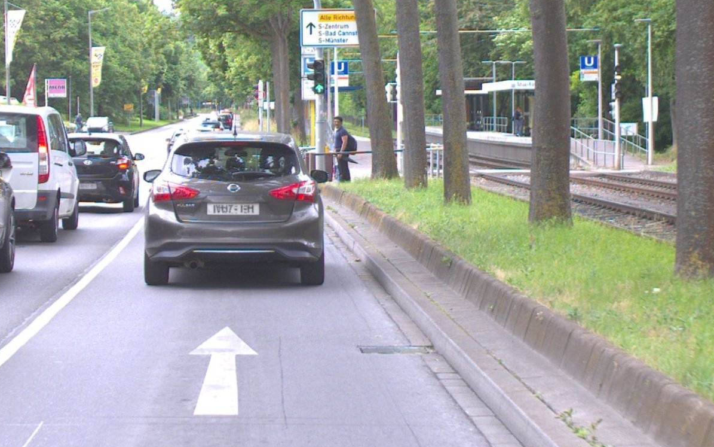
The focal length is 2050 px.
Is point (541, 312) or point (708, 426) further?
point (541, 312)

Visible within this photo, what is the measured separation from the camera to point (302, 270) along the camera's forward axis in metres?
19.7

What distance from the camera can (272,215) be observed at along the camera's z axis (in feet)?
62.3

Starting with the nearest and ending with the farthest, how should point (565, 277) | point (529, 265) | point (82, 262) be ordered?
point (565, 277)
point (529, 265)
point (82, 262)

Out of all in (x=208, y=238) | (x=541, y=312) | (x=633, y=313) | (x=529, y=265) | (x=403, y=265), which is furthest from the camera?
(x=403, y=265)

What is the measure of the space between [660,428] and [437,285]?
941 centimetres

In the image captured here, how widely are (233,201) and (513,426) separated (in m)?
8.53

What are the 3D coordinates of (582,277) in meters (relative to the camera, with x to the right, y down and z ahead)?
(1.61, 0.38, 14.71)

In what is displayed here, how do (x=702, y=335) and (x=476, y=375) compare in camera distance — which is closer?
(x=702, y=335)

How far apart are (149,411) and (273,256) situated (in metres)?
7.92

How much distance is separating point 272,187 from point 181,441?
359 inches

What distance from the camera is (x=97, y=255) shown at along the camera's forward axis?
2513cm

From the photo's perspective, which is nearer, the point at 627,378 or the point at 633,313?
the point at 627,378

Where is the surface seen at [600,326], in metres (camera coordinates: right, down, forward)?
(1.39, 0.58, 11.79)

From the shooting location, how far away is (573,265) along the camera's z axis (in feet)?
53.6

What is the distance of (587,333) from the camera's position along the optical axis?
11764mm

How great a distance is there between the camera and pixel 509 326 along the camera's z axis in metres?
14.6

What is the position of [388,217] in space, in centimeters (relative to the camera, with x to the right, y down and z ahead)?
(45, -9, 3014)

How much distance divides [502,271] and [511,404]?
18.2 ft

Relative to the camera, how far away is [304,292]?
1933 cm

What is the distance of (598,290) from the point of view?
44.4 feet

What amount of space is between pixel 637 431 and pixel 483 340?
439 centimetres

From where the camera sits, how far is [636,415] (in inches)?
385
